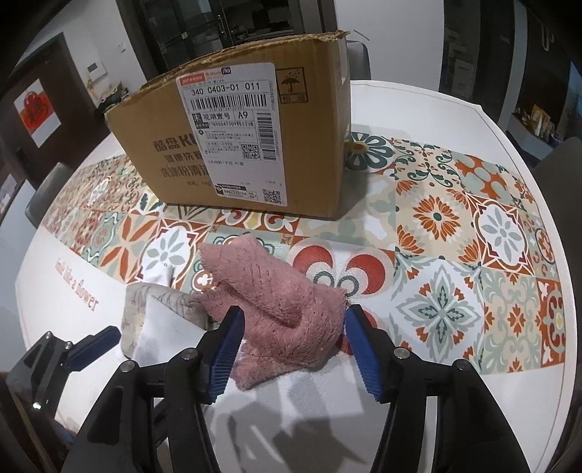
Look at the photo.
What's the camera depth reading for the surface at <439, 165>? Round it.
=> About 23 centimetres
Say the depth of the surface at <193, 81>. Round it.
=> About 11 centimetres
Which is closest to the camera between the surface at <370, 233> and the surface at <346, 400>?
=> The surface at <346, 400>
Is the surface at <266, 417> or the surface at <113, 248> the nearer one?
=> The surface at <266, 417>
